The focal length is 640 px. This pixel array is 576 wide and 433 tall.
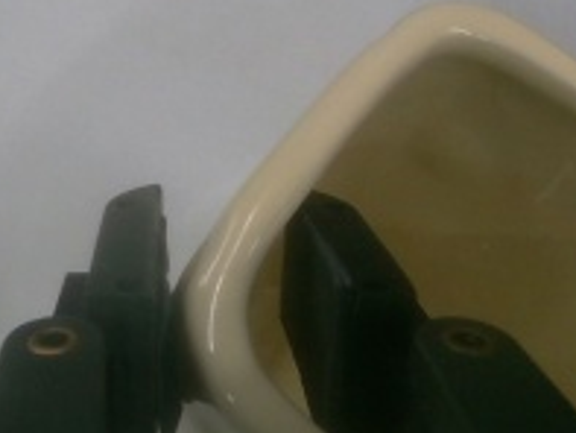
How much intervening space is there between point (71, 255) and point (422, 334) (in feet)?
0.435

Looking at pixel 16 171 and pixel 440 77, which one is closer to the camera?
pixel 440 77

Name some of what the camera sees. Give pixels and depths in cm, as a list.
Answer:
- cup (536, 188): 11.1 cm

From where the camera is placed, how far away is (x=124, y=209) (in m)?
0.100

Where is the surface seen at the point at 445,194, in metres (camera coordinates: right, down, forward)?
(0.029, -0.004, 0.130)

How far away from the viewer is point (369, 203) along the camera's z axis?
0.151 metres

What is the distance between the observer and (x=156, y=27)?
225mm

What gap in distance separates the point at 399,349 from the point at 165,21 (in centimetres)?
18.0

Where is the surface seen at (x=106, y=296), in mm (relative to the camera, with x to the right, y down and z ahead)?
(-22, 10, 75)

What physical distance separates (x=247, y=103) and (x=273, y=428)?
0.172 metres

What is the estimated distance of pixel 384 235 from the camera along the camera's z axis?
16.1cm

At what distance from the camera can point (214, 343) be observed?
0.066 metres

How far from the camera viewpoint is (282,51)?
0.782 ft

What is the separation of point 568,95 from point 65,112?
153 millimetres

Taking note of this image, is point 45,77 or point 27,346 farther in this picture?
point 45,77

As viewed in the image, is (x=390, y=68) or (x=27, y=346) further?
(x=390, y=68)

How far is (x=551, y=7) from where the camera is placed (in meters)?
0.295

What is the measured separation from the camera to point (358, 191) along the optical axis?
147mm
